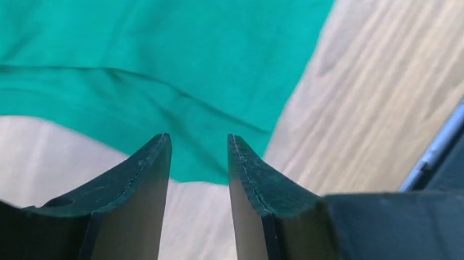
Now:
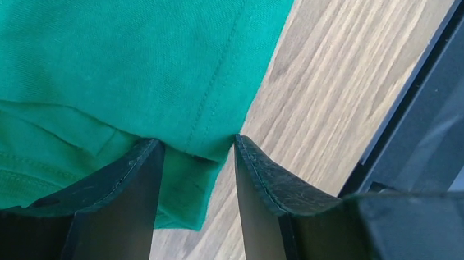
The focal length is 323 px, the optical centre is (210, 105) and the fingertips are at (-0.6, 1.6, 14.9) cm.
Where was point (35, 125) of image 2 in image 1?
[143, 91]
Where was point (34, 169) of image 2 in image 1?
[140, 122]
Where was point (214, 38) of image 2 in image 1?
[265, 36]
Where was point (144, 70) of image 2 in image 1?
[214, 58]
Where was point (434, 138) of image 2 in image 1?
out of view
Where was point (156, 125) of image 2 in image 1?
[221, 99]
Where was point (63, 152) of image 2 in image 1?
[158, 112]
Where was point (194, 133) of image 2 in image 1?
[249, 106]
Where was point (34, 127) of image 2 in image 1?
[143, 93]
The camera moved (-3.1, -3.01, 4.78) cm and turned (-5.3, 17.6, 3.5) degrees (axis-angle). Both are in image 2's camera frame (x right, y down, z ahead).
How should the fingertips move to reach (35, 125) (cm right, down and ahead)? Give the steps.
Same point in image 1: (143, 91)
Lens distortion: small
Corrected for the turn = (143, 91) rotated by (5.3, -17.6, -3.5) degrees = (26, 65)
Shift in y = 65 − 125 = -60 px
Pixels from centre = 65 − 105 = -40 px
Depth = (focal length × move down − pixels from centre × move ahead) ÷ shift = (323 × (-3.01) − (-40) × 4.78) ÷ (-60) = (-972.23 − (-191.2)) ÷ (-60) = -781.03 ÷ (-60) = 13.0 cm
Right of the camera = (x − centre x) × depth ÷ focal length = (35 − 210) × 13.0 ÷ 323 = -7.0 cm
Down from the camera = (y − centre y) × depth ÷ focal length = (125 − 105) × 13.0 ÷ 323 = 0.8 cm
Offset = (right, down, depth) − fingertips = (-7.0, 0.8, 13.0) − (-0.6, 1.6, 14.9) = (-6.4, -0.8, -1.9) cm
If I closed now, would that point be between the fingertips? no
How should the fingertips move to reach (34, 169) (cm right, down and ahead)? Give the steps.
Same point in image 1: (140, 122)
Lens distortion: small
Corrected for the turn = (140, 122) rotated by (5.3, -17.6, -3.5) degrees = (25, 100)
Shift in y = 100 − 169 = -69 px
Pixels from centre = 100 − 105 = -5 px
Depth = (focal length × move down − pixels from centre × move ahead) ÷ shift = (323 × (-3.01) − (-5) × 4.78) ÷ (-69) = (-972.23 − (-23.9)) ÷ (-69) = -948.33 ÷ (-69) = 13.7 cm
Right of the camera = (x − centre x) × depth ÷ focal length = (34 − 210) × 13.7 ÷ 323 = -7.5 cm
Down from the camera = (y − centre y) × depth ÷ focal length = (169 − 105) × 13.7 ÷ 323 = 2.7 cm
Offset = (right, down, depth) − fingertips = (-7.5, 2.7, 13.7) − (-0.6, 1.6, 14.9) = (-6.9, 1.1, -1.2) cm
If I closed now, would that point be between the fingertips? no
